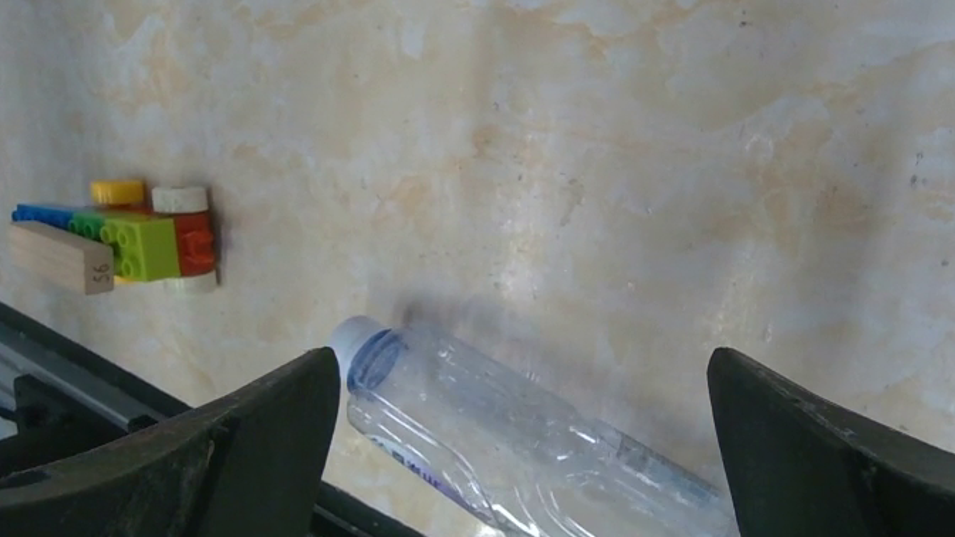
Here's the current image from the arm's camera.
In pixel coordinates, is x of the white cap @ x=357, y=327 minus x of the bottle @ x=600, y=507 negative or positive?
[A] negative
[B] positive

[A] negative

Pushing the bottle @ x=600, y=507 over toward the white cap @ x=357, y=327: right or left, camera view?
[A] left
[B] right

[A] left

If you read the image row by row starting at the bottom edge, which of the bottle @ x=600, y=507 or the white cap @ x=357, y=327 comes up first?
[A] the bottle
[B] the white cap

[A] the bottle

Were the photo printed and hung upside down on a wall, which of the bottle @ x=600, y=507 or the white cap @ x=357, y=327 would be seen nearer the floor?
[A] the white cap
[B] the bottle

[A] the white cap

